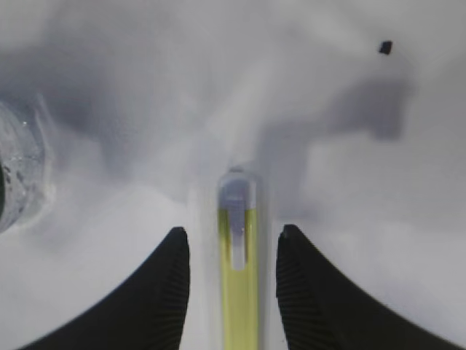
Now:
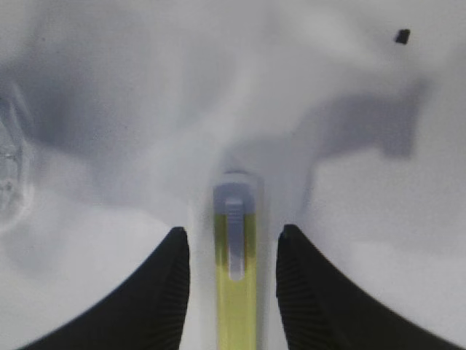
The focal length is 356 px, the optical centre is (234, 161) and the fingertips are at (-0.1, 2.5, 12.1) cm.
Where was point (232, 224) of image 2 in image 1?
[234, 218]
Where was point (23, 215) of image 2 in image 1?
[46, 210]
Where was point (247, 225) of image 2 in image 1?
[248, 220]
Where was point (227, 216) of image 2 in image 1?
[229, 211]
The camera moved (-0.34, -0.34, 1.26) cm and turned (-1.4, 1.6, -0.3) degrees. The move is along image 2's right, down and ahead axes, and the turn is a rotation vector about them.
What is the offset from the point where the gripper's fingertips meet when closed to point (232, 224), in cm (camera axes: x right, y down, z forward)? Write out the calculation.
Same point in image 1: (234, 218)
Lens distortion: small
Corrected for the turn = (234, 218) rotated by (1.4, -1.6, 0.3) degrees = (224, 209)
Shift in y = 209 - 224 = -15 px
Pixels from centre = 209 - 161 = 48 px
Depth = (focal length · move down - pixels from centre · move ahead) / shift = (356 · (-0.34) - 48 · 1.26) / (-15) = (-121.04 - 60.48) / (-15) = -181.52 / (-15) = 12.1 cm
Right of the camera = (x - centre x) · depth / focal length = (232 - 234) · 12.1 / 356 = -0.1 cm
Down from the camera = (y - centre y) · depth / focal length = (224 - 161) · 12.1 / 356 = 2.1 cm
Offset = (right, down, depth) - fingertips = (-0.1, 2.1, 12.1) - (-0.1, 2.5, 12.1) = (0.0, -0.4, 0.0) cm
Between the fingers? yes
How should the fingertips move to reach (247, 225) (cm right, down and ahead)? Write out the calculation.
Same point in image 1: (248, 220)
Lens distortion: small
Corrected for the turn = (248, 220) rotated by (1.4, -1.6, 0.3) degrees = (238, 211)
Shift in y = 211 - 225 = -14 px
Pixels from centre = 211 - 161 = 50 px
Depth = (focal length · move down - pixels from centre · move ahead) / shift = (356 · (-0.34) - 50 · 1.26) / (-14) = (-121.04 - 63) / (-14) = -184.04 / (-14) = 13.1 cm
Right of the camera = (x - centre x) · depth / focal length = (247 - 234) · 13.1 / 356 = 0.5 cm
Down from the camera = (y - centre y) · depth / focal length = (225 - 161) · 13.1 / 356 = 2.4 cm
Offset = (right, down, depth) - fingertips = (0.5, 2.4, 13.1) - (-0.1, 2.5, 12.1) = (0.6, -0.1, 1.0) cm
Between the fingers? maybe
